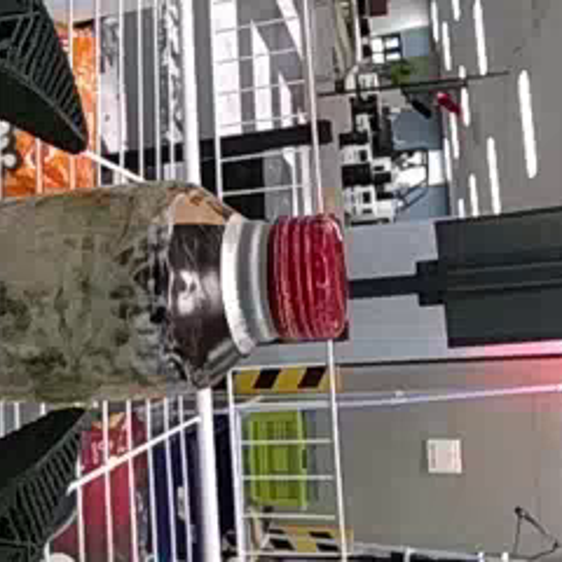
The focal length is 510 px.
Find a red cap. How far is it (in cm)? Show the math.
Location: (307, 279)
Edges: (309, 218), (309, 340)
Span in the image = 340 - 218 = 122 px
Actual span ≈ 3.5 cm
Distance = focal length * actual span / span in the image = 510 * 3.5 / 122 = 14.6 cm
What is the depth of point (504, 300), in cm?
125.0
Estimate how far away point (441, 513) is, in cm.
184.0
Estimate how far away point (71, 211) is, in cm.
14.5
